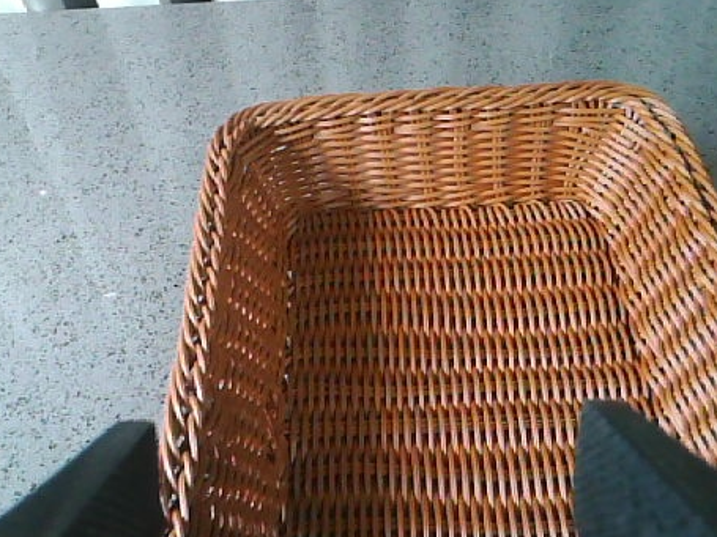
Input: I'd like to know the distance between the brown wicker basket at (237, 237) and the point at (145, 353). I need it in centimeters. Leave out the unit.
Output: 8
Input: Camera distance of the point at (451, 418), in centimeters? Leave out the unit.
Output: 36
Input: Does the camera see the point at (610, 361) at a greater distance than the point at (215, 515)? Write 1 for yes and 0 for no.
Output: 1
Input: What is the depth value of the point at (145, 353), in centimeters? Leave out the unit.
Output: 40
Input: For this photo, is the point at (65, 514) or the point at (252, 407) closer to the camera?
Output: point at (65, 514)
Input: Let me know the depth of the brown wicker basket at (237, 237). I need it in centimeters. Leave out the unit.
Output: 38
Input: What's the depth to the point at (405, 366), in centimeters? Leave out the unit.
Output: 38
